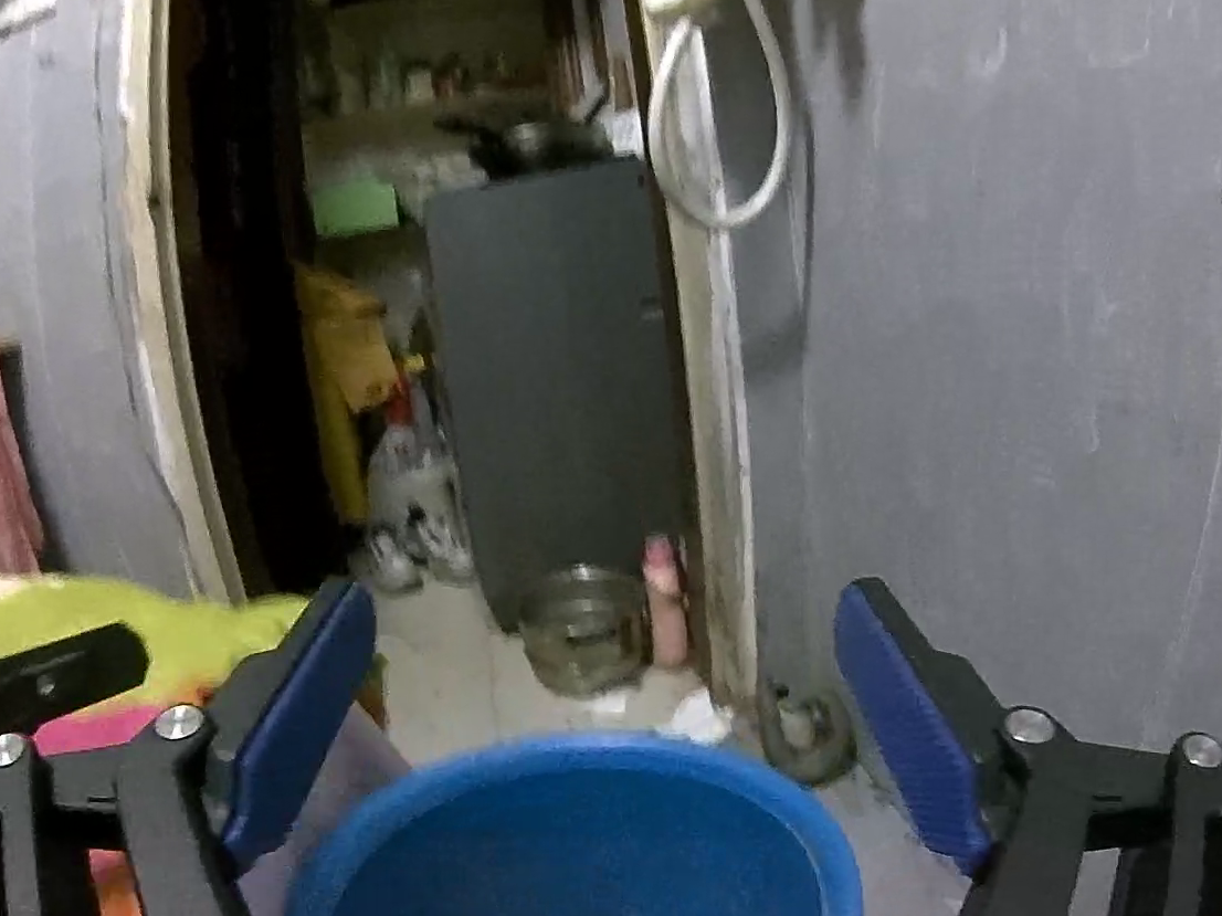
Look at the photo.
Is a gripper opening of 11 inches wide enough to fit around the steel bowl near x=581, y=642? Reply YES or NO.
YES
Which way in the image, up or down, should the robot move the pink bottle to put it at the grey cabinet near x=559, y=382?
up
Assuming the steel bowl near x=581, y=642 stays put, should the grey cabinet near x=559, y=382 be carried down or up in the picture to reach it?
down
